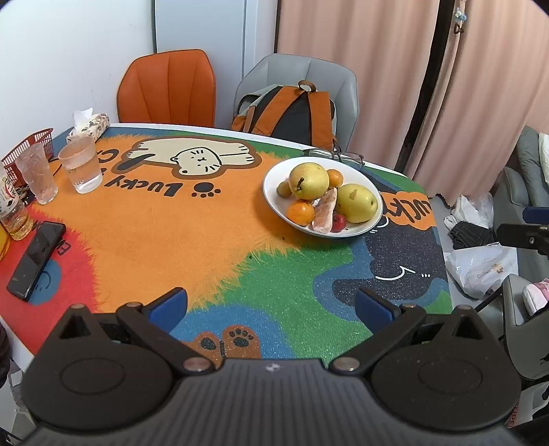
| distance camera to the surface at (x=398, y=341) (centimeters) | 6.8 |
| deeper object, the surface at (x=328, y=307) vs the surface at (x=223, y=400) | surface at (x=328, y=307) |
| the surface at (x=333, y=221)-to-surface at (x=412, y=86) depth gap (centimeters) | 80.2 |
| point-to-point distance the surface at (x=223, y=400)–the surface at (x=405, y=203) (centimeters) | 52.7 |
| 3D distance between the surface at (x=412, y=86) and the surface at (x=104, y=69) (centimeters) | 163.1 |
| the surface at (x=405, y=203) camera depth (centimeters) | 47.8 |
